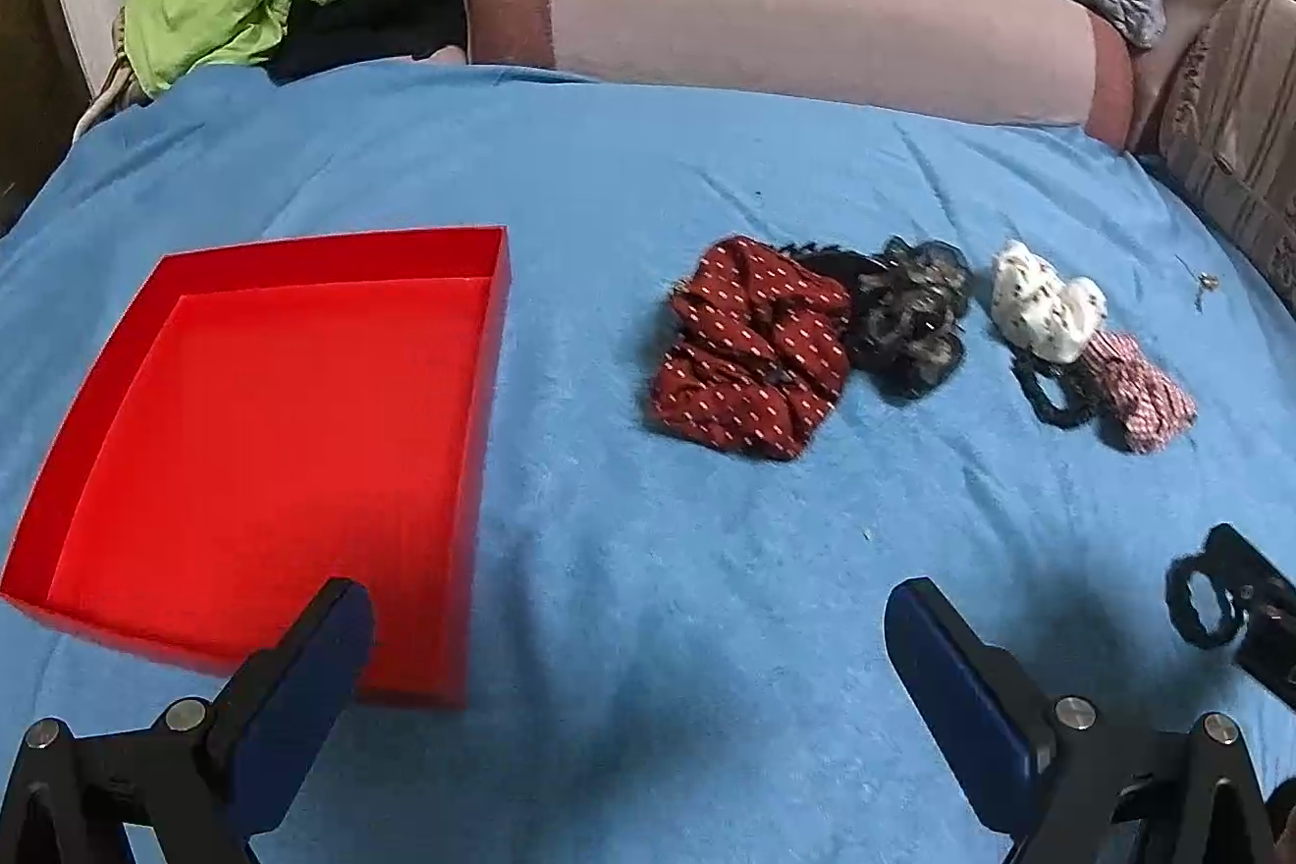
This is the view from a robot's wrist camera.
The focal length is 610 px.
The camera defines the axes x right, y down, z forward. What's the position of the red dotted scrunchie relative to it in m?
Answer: (0.048, -0.019, 0.242)
